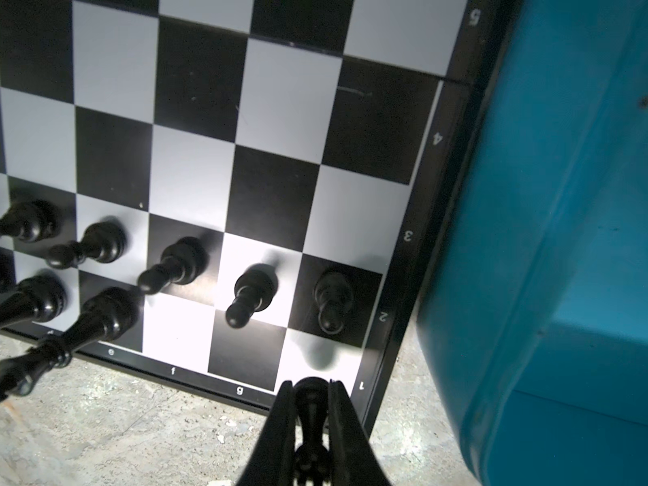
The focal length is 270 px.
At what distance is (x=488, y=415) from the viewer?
0.227ft

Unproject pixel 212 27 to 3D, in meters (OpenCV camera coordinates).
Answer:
(-0.037, -0.067, 0.088)

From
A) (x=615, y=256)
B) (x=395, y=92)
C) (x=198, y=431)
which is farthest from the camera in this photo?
(x=198, y=431)

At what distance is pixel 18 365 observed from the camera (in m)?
0.08

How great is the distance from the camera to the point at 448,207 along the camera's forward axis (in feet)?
0.35

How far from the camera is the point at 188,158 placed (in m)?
0.10

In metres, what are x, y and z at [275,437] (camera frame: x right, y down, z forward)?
(-0.012, 0.045, 0.068)

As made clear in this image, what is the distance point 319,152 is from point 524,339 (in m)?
0.07

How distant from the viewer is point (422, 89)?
0.292 feet

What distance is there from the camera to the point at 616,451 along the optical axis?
11.0cm

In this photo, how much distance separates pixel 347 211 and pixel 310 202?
1.4 centimetres

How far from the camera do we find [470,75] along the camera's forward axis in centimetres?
8.7

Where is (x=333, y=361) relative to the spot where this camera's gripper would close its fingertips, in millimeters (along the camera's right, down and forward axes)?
(10, -3, 21)

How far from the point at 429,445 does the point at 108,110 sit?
200 mm

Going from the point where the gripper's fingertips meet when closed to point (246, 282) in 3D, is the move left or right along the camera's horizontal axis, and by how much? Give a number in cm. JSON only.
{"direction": "left", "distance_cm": 2.4}

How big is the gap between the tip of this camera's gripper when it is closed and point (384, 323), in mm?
39

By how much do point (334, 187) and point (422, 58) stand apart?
0.05m

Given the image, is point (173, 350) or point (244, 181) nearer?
point (244, 181)

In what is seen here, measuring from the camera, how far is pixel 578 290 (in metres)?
0.12

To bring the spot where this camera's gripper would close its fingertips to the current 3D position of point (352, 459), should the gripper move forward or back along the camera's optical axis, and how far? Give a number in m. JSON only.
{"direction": "back", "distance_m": 0.041}

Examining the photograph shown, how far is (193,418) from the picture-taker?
15.2 cm

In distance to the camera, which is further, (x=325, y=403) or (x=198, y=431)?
(x=198, y=431)

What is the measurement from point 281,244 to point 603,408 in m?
0.16

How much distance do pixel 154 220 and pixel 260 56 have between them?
70mm

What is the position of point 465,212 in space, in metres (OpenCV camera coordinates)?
(0.049, -0.010, 0.099)

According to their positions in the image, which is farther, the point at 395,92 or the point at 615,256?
the point at 615,256

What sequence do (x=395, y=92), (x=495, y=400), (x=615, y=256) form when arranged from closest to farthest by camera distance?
(x=495, y=400)
(x=395, y=92)
(x=615, y=256)
